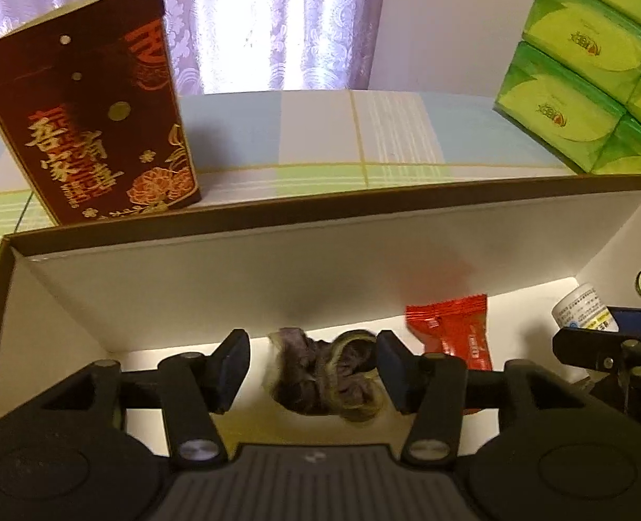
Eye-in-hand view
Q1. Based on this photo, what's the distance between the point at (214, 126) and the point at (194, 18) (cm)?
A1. 93.4cm

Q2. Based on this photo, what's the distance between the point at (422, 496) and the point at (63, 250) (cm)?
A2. 14.1cm

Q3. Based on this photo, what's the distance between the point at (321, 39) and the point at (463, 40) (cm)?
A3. 56.3cm

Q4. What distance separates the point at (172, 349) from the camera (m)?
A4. 0.214m

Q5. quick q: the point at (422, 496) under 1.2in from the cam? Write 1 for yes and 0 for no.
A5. 0

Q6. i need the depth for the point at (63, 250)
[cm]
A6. 12.5cm

